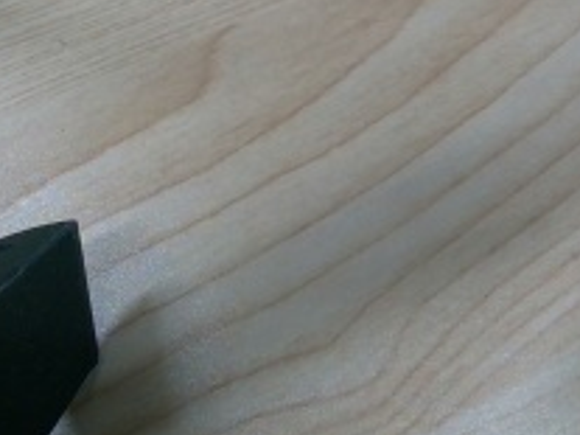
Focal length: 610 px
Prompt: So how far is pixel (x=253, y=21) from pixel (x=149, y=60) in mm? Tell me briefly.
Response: distance from pixel (x=253, y=21) to pixel (x=149, y=60) is roughly 29mm

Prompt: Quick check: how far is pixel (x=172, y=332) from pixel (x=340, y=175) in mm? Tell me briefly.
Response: distance from pixel (x=172, y=332) to pixel (x=340, y=175) is roughly 53mm

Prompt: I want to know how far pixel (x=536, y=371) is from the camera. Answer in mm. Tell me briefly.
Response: Pixel (x=536, y=371) is at a depth of 127mm.

